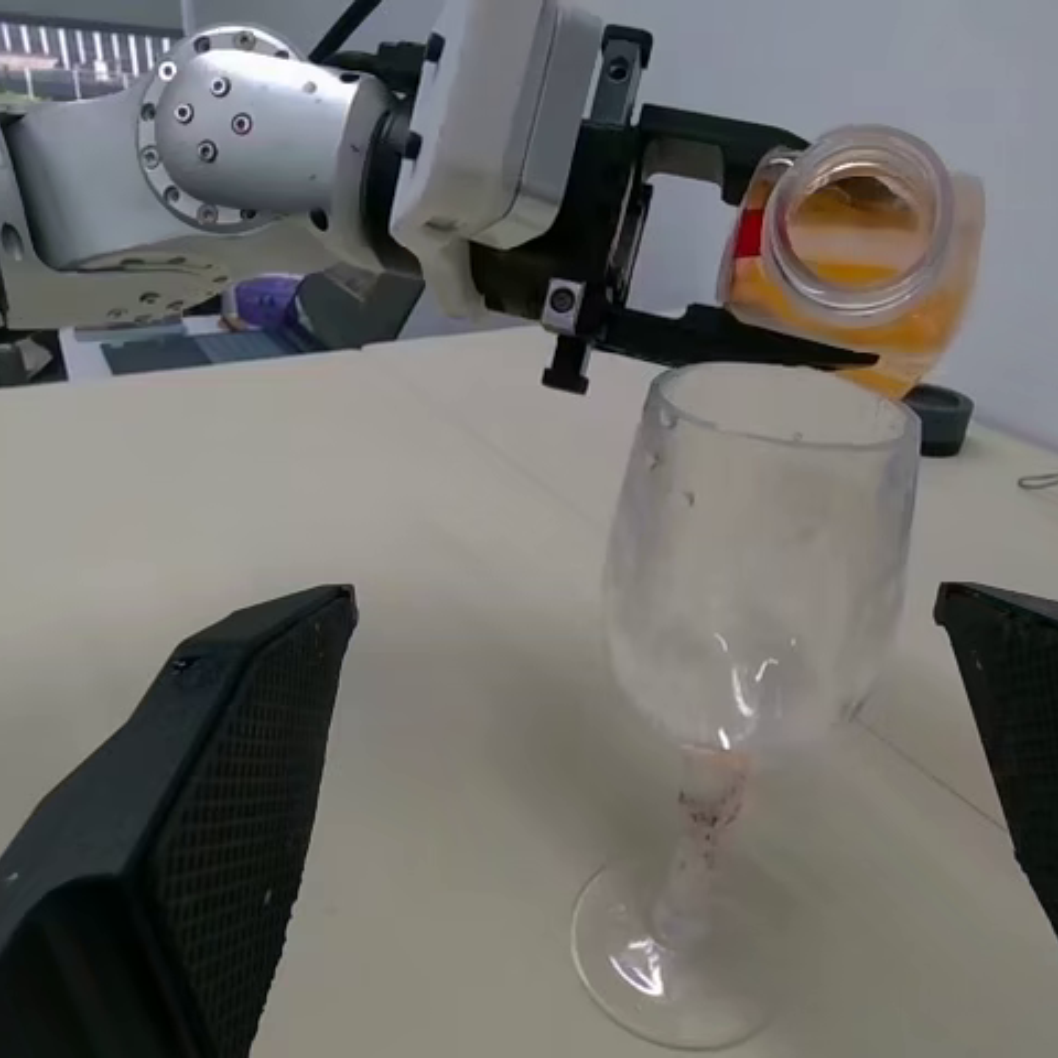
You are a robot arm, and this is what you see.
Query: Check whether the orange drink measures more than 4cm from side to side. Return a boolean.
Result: True
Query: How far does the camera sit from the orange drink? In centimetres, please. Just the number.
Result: 20.3
